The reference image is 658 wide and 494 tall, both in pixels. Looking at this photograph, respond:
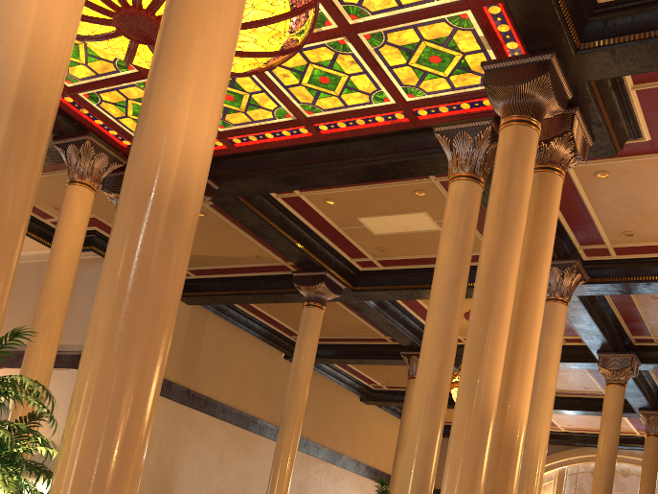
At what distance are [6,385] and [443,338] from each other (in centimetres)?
490

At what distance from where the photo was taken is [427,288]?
13.4 meters

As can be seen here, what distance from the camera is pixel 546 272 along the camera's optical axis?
7.98m

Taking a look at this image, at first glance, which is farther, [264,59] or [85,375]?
[264,59]

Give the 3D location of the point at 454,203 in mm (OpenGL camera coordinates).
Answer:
(1255, 415, -8681)

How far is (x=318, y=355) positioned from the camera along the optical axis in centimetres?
1863

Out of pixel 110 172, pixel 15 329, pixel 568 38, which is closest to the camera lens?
pixel 15 329

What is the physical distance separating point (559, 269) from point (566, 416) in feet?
35.4

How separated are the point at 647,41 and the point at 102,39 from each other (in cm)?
478

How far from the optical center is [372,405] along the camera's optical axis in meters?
22.6

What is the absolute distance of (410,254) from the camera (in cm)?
1307

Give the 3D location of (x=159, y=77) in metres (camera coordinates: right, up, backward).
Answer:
(-0.74, 0.71, -3.88)

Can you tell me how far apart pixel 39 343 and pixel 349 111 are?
14.5ft

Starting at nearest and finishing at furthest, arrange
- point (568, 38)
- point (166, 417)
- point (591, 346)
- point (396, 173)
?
point (568, 38)
point (396, 173)
point (591, 346)
point (166, 417)

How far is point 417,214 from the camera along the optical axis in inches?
462

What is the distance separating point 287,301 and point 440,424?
765 cm

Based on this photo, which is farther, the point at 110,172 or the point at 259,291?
the point at 259,291

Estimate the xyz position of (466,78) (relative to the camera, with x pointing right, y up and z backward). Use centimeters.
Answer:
(133, 160, -873)

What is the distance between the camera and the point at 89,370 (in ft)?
11.1

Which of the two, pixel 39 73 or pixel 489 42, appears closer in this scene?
pixel 39 73

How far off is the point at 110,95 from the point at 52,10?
7.33 m

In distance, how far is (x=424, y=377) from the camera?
8.01m

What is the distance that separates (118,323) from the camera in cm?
345
